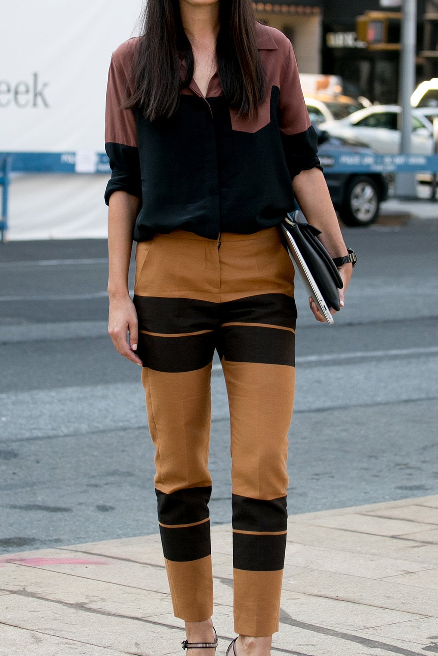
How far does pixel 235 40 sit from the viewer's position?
3169mm

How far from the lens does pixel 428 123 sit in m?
27.7

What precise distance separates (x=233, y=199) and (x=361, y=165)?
16.2m

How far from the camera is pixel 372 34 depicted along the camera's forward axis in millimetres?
24895

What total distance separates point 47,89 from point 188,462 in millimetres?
14979

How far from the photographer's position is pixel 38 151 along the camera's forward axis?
17.6 m

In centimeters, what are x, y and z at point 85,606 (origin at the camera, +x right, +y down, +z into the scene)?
(-38, 80, 387)

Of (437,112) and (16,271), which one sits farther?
(437,112)

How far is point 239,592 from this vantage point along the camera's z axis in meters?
3.12

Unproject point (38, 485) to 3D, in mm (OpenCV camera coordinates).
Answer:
(-781, 681, 5788)

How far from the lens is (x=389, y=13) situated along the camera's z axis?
38.9 meters

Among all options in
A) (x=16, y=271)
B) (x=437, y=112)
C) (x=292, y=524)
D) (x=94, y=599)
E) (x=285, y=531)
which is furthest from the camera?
(x=437, y=112)

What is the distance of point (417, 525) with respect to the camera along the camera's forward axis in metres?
4.89

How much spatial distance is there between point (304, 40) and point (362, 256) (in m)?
26.7

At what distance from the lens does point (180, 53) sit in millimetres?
3194

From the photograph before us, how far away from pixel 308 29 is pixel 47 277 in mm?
29308

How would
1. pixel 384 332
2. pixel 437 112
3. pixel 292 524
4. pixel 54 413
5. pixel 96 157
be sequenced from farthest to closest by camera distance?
pixel 437 112
pixel 96 157
pixel 384 332
pixel 54 413
pixel 292 524

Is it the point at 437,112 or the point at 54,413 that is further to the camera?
the point at 437,112

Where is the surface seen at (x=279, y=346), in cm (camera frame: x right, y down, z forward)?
(14, 4, 312)

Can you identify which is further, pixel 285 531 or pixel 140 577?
pixel 140 577

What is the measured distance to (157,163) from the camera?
315 centimetres

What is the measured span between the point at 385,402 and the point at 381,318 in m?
3.16

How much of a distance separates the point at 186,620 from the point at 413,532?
5.78 ft
